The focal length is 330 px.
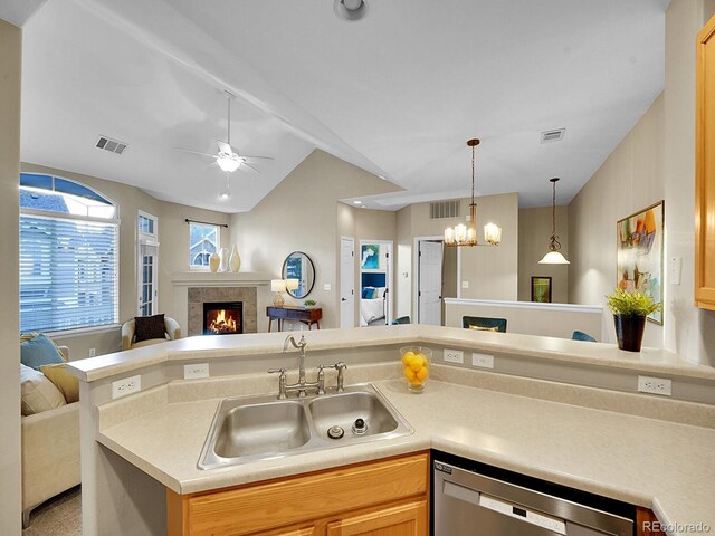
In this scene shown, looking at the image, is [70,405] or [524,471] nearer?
[524,471]

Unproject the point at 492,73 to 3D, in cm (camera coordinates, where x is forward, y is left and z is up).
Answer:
(221, -91, 132)

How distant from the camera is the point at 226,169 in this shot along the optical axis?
3.75 m

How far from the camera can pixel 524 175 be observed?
14.7ft

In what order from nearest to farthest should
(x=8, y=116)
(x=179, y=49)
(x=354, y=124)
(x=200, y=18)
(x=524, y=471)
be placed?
(x=524, y=471) < (x=8, y=116) < (x=200, y=18) < (x=179, y=49) < (x=354, y=124)

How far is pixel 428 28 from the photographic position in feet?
6.06

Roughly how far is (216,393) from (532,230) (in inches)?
264

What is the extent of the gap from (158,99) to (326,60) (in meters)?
2.62

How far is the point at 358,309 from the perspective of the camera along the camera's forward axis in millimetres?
6645

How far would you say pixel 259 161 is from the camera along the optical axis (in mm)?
5719

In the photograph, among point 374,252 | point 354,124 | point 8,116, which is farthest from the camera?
point 374,252

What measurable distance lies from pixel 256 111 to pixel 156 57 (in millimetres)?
1324

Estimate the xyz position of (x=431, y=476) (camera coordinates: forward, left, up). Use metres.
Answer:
(1.19, -0.27, -0.76)

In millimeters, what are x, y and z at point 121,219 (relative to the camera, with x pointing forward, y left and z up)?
(4824, 3496, 719)

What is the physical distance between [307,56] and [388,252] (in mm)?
5047

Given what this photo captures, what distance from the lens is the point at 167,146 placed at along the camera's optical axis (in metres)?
4.42

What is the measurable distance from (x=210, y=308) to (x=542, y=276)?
6.56 m

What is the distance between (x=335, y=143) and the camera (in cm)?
400

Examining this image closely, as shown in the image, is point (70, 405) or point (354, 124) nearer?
point (70, 405)

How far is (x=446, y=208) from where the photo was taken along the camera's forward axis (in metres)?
6.02

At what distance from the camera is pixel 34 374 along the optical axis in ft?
7.01

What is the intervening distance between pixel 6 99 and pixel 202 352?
161 centimetres

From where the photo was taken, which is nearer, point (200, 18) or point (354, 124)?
point (200, 18)
